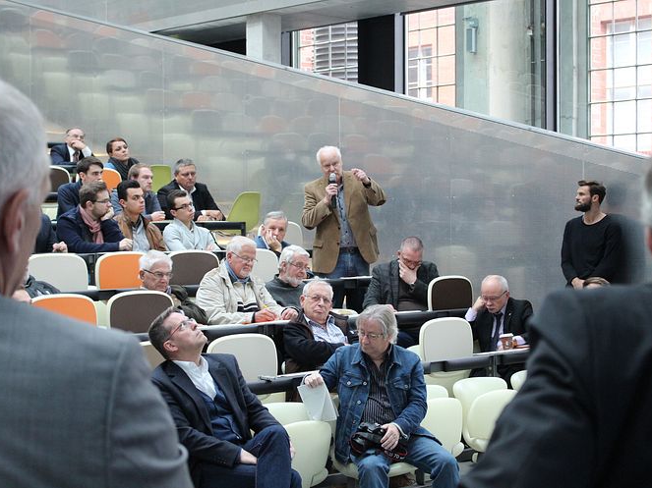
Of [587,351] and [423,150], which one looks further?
[423,150]

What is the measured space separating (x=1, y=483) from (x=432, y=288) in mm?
5967

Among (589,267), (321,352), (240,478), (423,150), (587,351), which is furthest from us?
(423,150)

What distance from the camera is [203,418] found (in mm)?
4234

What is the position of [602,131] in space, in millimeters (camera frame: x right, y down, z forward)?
(2963, -1213, 10994)

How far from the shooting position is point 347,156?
9.28 metres

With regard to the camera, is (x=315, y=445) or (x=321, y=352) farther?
(x=321, y=352)

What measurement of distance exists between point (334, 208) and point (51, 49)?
6.41m

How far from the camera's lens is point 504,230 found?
8118 millimetres

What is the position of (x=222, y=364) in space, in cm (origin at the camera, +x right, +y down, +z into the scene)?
(-45, 52, 442)

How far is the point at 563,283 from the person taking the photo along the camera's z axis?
25.6 feet

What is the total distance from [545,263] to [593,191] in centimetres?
77

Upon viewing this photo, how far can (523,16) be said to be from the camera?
1117cm

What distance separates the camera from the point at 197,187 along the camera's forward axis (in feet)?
30.6

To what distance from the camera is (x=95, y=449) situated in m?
0.93

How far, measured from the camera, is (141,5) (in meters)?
13.9

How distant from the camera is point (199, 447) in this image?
13.5 ft

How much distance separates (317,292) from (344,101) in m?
4.07

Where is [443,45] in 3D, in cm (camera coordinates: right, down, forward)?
(134, -228, 1176)

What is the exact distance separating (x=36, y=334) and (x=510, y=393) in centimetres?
439

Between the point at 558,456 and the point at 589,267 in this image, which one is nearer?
the point at 558,456

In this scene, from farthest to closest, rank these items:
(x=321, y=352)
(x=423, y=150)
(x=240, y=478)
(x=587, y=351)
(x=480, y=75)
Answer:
(x=480, y=75)
(x=423, y=150)
(x=321, y=352)
(x=240, y=478)
(x=587, y=351)

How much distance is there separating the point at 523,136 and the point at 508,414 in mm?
7299
